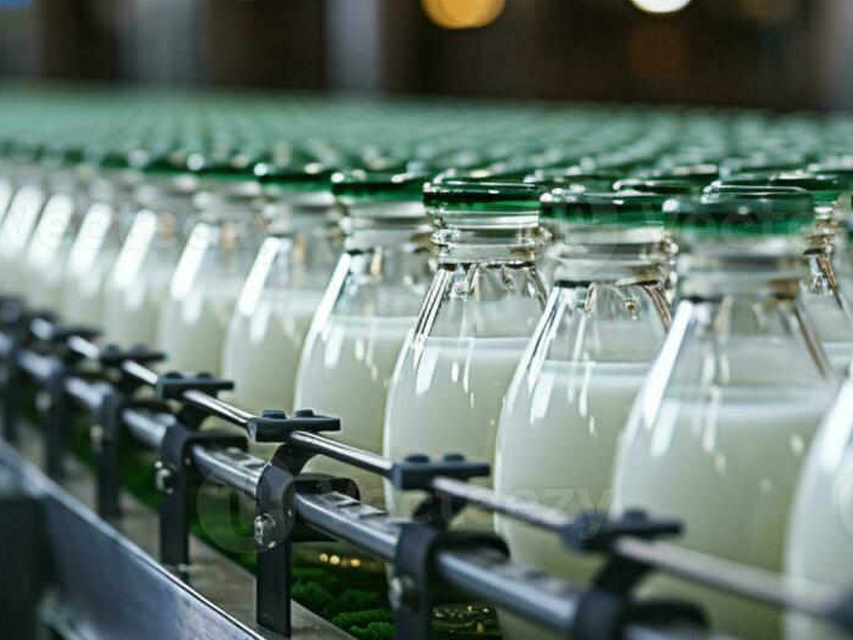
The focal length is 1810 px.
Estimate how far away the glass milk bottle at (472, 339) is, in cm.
89.6
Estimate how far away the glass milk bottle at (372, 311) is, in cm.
101.2
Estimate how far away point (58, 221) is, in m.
1.78
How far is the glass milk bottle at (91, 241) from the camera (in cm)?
161.3
